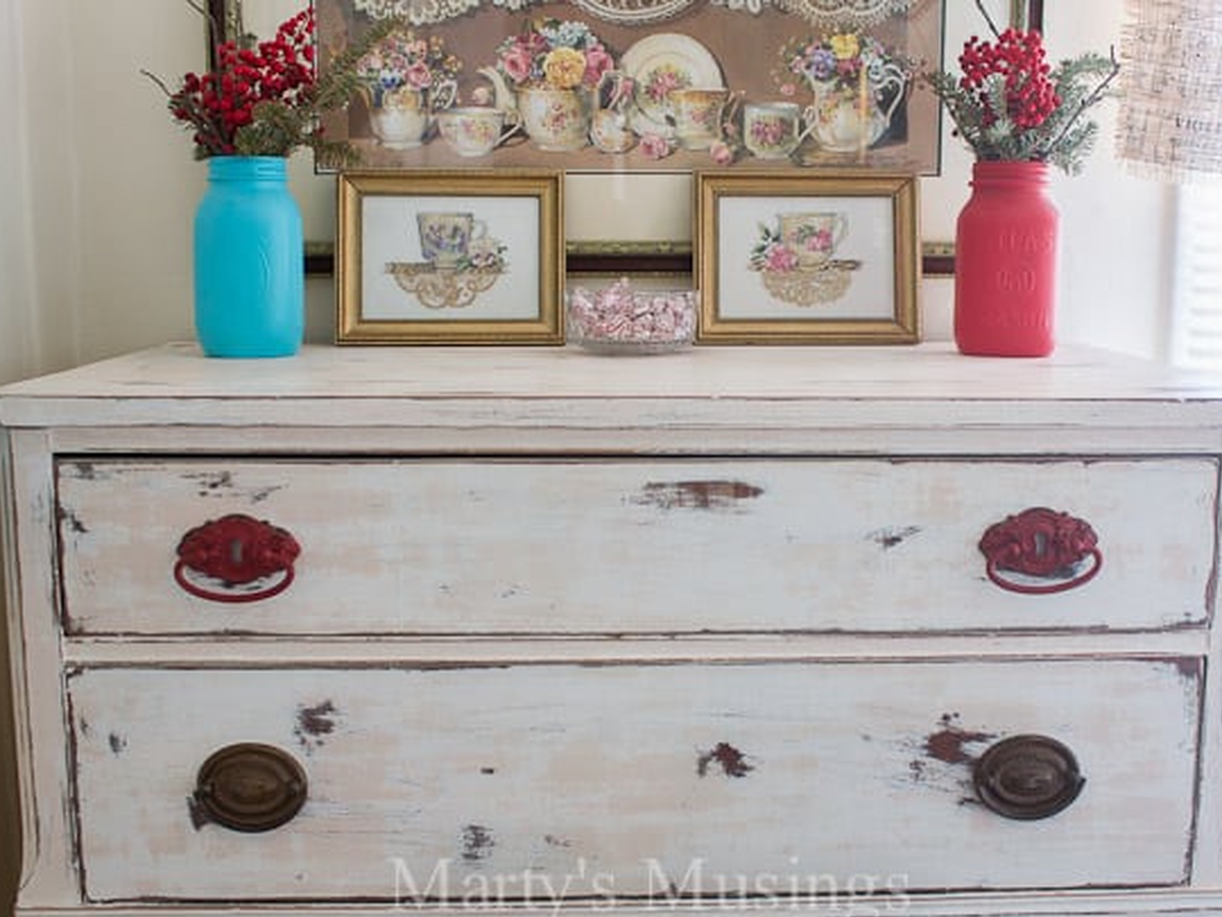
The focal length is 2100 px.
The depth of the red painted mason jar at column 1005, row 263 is 1.85 m.
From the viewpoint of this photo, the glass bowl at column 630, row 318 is 1.85 m away.
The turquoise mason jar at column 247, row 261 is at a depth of 1.80 m.
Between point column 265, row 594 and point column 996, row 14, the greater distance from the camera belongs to point column 996, row 14.
